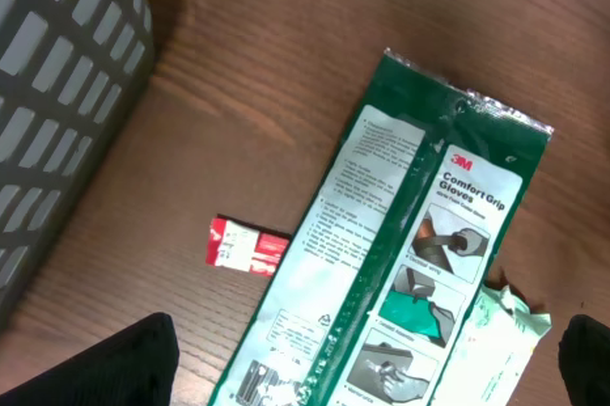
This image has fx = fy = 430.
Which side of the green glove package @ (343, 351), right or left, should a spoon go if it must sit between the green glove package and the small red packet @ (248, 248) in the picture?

left

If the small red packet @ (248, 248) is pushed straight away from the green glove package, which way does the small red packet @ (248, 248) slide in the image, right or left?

left

